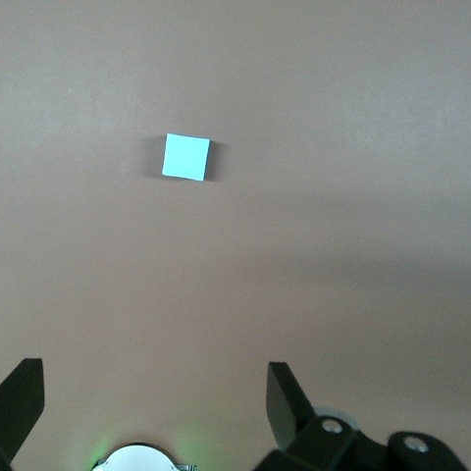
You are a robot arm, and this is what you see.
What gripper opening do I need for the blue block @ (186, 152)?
2.3 in.
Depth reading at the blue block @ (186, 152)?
21.2 in.
